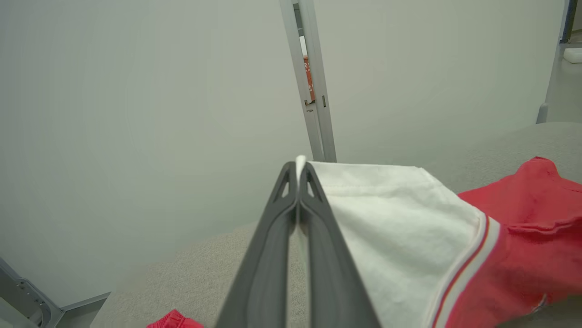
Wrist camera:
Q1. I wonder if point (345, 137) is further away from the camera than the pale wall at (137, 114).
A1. Yes

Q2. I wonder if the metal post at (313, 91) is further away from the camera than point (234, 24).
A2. Yes

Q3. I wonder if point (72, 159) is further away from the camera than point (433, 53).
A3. No

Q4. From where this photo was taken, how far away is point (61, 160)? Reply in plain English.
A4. Point (61, 160) appears at a camera distance of 54.6 cm.

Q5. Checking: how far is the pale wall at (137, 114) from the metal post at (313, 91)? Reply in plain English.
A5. distance from the pale wall at (137, 114) to the metal post at (313, 91) is roughly 47.1 cm

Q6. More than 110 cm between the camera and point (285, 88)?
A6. No

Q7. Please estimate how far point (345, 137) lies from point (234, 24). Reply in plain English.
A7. The direct distance between point (345, 137) and point (234, 24) works out to 44.5 cm.

